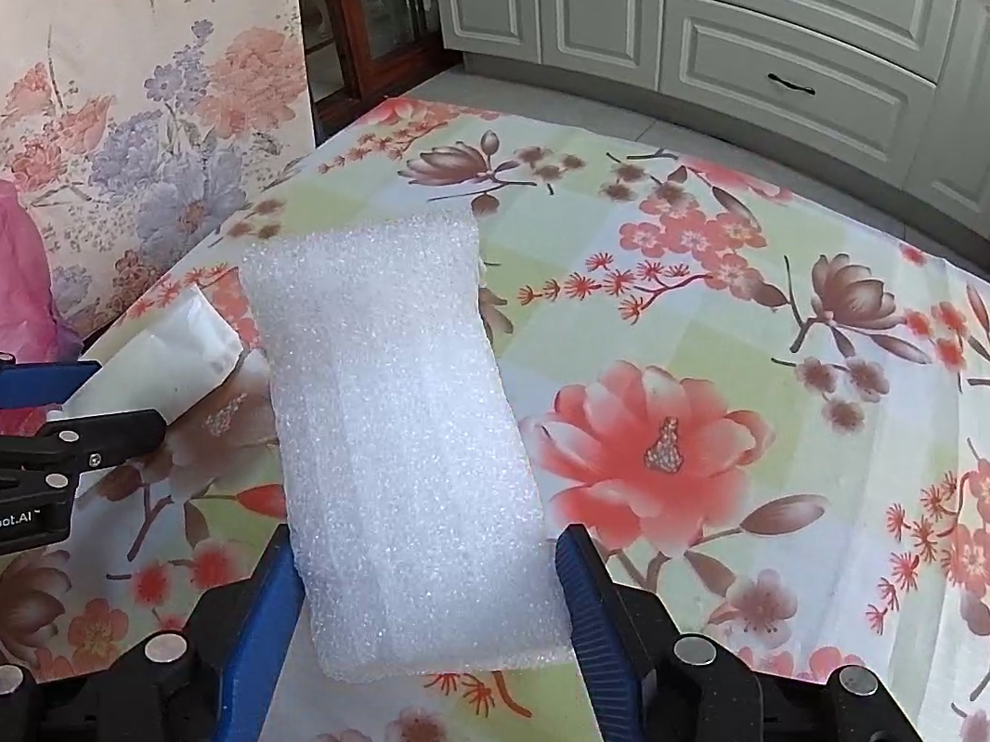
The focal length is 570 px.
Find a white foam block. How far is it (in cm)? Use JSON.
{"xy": [414, 504], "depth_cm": 11.1}
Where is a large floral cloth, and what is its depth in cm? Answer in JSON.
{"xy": [806, 433], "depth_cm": 17.4}
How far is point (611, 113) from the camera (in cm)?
147.9
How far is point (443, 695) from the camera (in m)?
0.146
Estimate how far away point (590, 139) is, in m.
0.297
